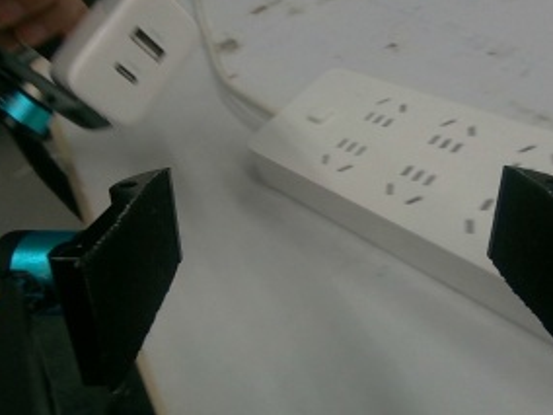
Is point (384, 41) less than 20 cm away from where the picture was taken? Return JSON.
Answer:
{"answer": false}
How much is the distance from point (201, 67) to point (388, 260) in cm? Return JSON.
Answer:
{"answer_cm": 26.9}
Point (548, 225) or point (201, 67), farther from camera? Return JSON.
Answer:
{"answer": "point (201, 67)"}
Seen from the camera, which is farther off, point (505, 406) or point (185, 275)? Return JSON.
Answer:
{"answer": "point (185, 275)"}
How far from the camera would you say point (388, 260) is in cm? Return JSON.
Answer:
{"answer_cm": 21.4}
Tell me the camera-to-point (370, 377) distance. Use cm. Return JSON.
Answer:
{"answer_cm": 18.0}
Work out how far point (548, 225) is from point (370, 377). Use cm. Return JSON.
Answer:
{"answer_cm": 12.1}
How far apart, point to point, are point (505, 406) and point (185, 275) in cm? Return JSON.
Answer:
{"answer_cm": 17.0}
